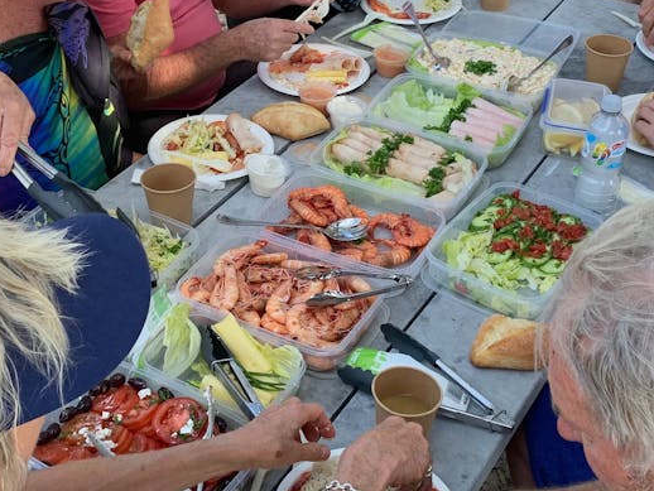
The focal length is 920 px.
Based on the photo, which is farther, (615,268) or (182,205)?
(182,205)

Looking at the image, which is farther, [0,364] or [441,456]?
[441,456]

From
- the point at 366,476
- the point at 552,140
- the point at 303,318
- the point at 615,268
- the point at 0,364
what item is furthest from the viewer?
the point at 552,140

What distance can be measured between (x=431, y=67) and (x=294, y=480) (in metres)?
1.73

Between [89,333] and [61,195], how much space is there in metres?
1.08

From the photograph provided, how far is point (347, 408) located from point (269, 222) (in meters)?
0.64

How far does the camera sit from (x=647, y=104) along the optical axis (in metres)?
2.96

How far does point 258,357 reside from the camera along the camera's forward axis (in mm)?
2171

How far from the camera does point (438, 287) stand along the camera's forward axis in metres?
2.48

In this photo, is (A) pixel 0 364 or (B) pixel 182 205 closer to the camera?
(A) pixel 0 364

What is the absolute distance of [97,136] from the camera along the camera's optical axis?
3.18m

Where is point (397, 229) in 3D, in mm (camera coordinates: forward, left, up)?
(2549, -190, 48)

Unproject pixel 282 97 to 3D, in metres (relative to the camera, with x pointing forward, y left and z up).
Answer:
(3.20, 0.16, 0.52)

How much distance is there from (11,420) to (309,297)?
110 cm

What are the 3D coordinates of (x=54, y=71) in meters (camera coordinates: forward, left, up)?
(2.99, 0.91, 0.58)

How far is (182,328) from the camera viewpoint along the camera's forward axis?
2.21 meters

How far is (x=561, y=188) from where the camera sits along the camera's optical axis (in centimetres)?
286

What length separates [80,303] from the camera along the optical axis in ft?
4.81

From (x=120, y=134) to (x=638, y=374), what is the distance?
235cm

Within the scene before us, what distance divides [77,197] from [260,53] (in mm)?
1092

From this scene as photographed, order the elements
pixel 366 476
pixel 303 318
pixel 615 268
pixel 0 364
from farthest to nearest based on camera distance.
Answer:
pixel 303 318 > pixel 366 476 > pixel 615 268 > pixel 0 364

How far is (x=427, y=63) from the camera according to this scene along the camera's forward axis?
10.6 feet

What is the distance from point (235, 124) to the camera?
2.94 meters
